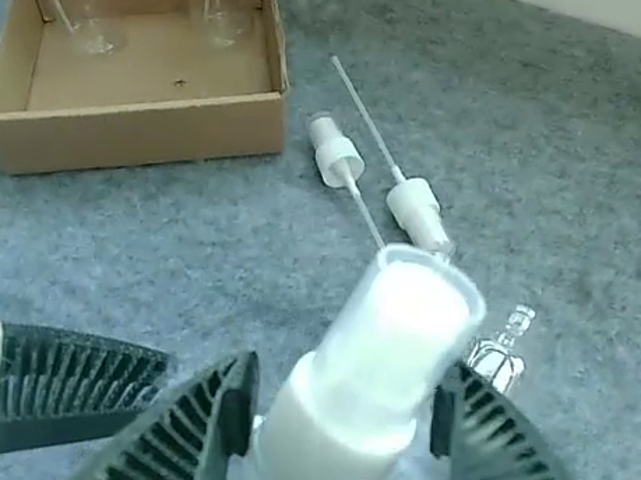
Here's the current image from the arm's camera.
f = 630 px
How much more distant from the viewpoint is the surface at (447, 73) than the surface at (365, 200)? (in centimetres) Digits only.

5.7

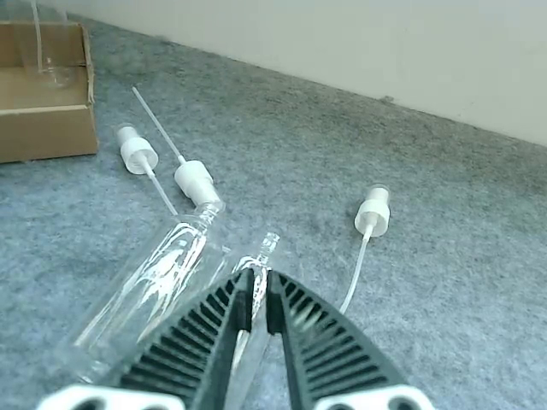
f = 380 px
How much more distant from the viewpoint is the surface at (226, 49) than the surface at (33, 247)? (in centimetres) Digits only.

21.5

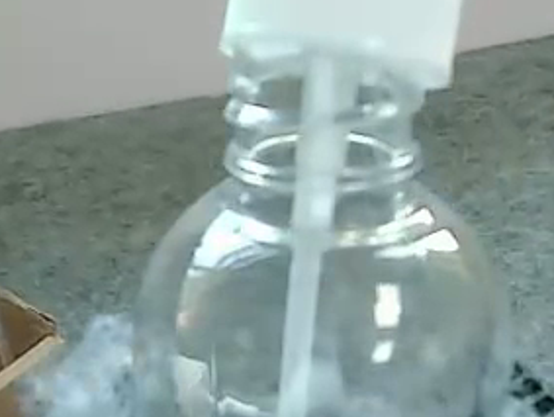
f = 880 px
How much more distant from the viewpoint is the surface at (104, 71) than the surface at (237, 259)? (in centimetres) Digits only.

34.8

